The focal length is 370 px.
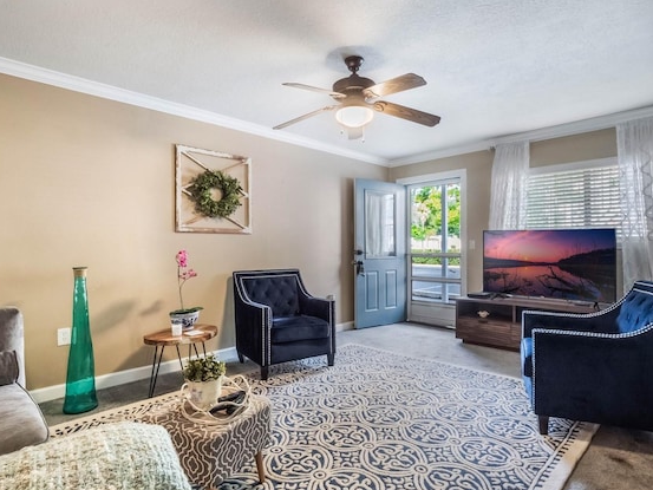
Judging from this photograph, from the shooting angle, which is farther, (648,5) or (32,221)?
(32,221)

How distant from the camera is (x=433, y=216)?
5.31 metres

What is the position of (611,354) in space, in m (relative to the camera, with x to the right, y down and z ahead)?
(1.58, 0.61, 2.06)

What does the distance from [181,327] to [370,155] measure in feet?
11.7

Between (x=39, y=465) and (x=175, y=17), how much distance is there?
229 cm

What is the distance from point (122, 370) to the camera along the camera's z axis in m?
3.11

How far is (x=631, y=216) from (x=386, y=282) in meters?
2.77

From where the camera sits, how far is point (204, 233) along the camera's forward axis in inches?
142

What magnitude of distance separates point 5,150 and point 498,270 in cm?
456

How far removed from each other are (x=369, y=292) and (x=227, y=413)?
11.4 feet

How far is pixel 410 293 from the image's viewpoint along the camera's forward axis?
5.53 m

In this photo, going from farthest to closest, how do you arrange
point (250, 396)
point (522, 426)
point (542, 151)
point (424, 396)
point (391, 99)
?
point (542, 151) > point (391, 99) > point (424, 396) > point (522, 426) > point (250, 396)

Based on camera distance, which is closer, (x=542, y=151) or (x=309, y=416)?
(x=309, y=416)

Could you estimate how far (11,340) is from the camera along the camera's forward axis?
2.16m

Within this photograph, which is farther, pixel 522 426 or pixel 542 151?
pixel 542 151

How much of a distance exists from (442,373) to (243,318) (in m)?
1.84

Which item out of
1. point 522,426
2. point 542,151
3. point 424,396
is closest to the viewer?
point 522,426

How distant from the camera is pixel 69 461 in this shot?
0.55m

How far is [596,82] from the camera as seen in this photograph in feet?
9.68

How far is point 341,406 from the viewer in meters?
2.59

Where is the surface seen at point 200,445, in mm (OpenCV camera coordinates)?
(-495, 787, 1461)

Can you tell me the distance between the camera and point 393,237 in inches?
210

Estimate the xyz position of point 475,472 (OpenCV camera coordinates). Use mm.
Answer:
(740, 1131, 1847)
